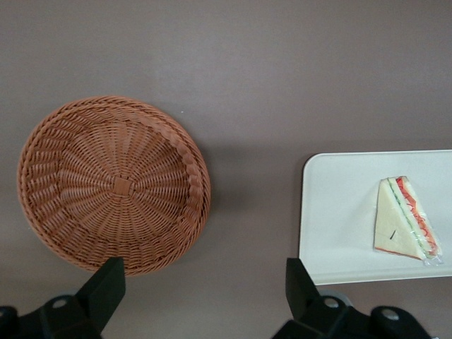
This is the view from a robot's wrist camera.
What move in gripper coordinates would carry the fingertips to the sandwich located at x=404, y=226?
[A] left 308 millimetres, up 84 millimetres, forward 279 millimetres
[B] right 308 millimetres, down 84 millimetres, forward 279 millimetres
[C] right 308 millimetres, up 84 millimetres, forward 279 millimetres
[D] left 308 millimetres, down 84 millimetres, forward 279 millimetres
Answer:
B
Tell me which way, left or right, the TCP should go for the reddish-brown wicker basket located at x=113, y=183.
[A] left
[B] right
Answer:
A
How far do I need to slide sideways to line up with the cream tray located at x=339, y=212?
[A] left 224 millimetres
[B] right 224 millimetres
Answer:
B
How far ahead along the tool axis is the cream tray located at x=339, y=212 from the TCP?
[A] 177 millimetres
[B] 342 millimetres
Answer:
B
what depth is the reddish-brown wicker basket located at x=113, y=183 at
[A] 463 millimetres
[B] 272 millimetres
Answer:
A
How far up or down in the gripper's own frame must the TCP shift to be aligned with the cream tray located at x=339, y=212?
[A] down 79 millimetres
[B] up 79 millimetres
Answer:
A
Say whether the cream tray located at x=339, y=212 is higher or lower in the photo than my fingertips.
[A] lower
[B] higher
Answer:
B
